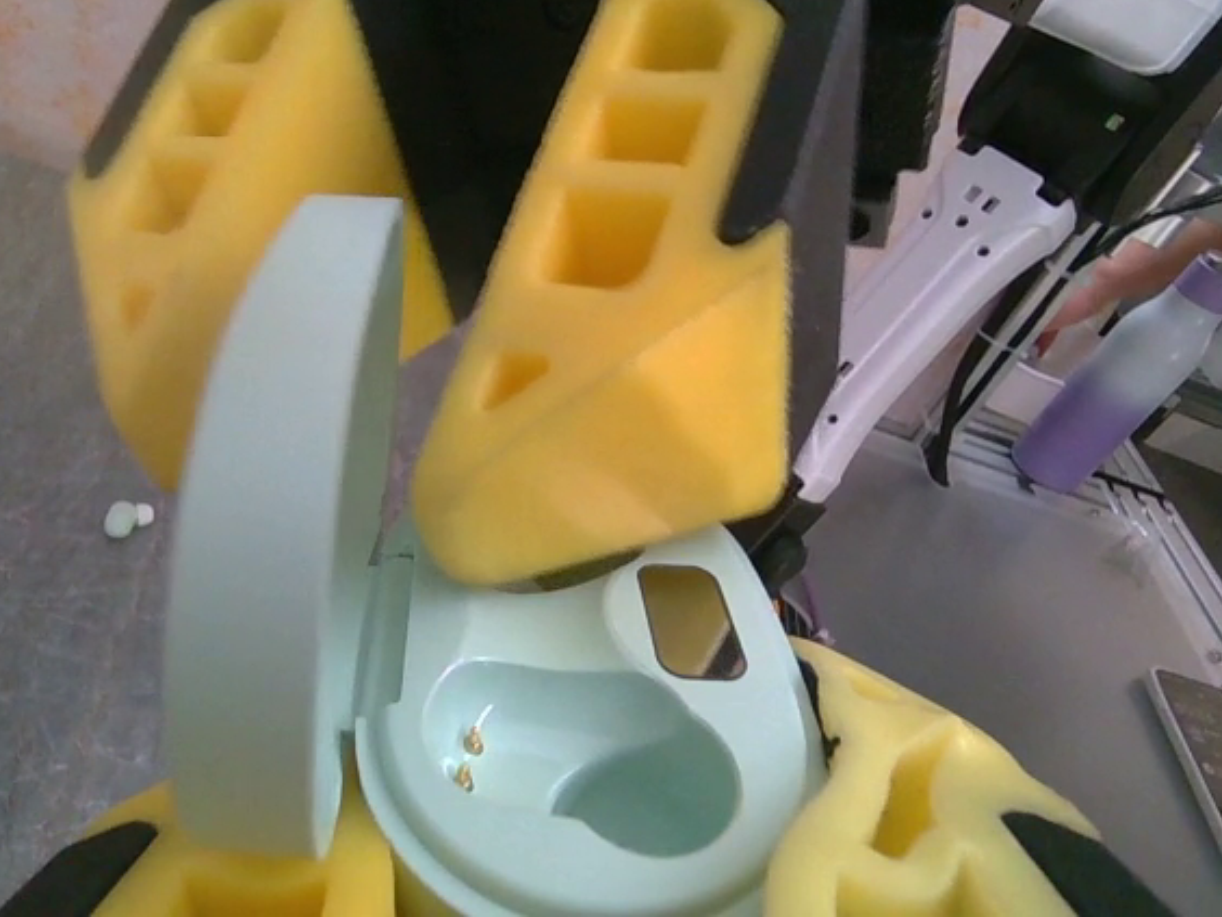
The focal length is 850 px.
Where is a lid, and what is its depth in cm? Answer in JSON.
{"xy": [284, 478], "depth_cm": 5.2}
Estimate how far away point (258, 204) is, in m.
0.093
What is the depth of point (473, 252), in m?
0.146
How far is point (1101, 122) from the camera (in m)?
0.388
